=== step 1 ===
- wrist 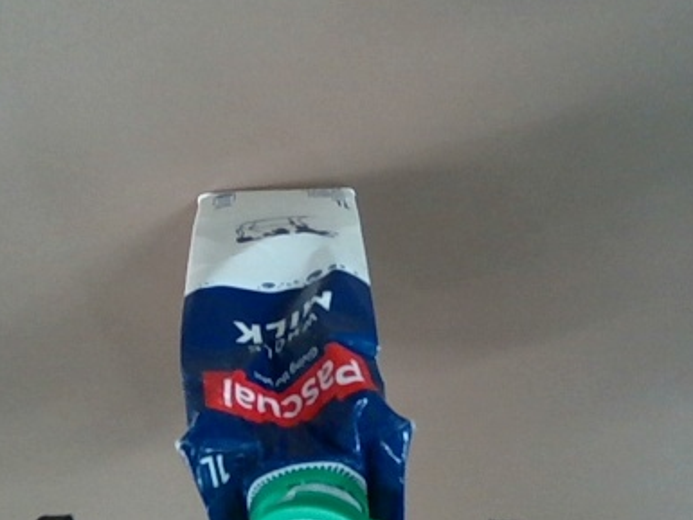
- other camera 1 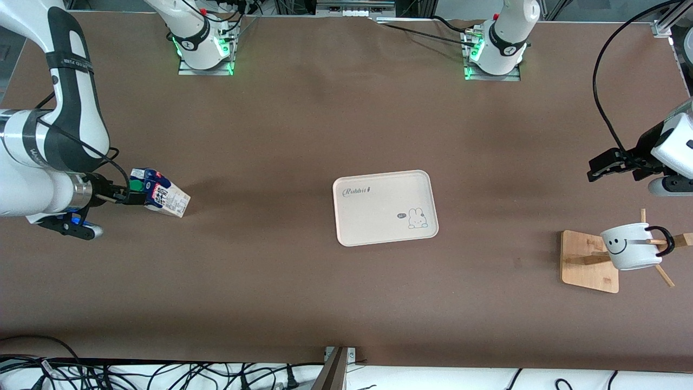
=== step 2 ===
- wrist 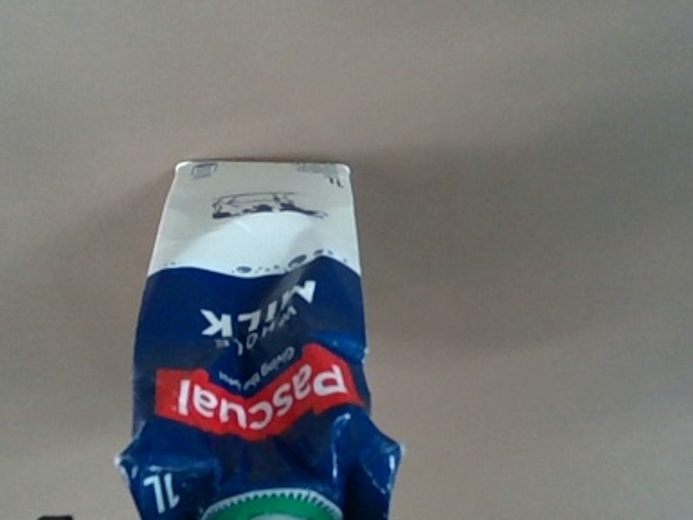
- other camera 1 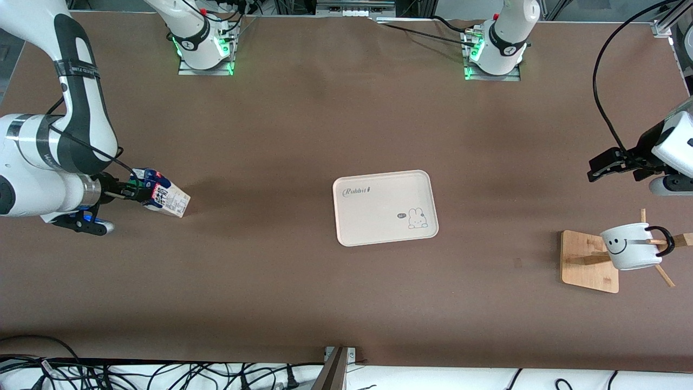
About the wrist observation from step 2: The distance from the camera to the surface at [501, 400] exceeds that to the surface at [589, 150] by 6.0 cm.
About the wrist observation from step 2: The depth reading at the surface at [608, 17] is 29.0 cm.
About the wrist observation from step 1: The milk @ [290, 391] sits 19.8 cm from the camera.
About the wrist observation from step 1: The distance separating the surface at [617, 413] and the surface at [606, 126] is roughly 17.7 cm.
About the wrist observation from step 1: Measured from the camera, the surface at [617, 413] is 41.6 cm away.
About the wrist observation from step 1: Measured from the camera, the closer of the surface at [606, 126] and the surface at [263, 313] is the surface at [263, 313].
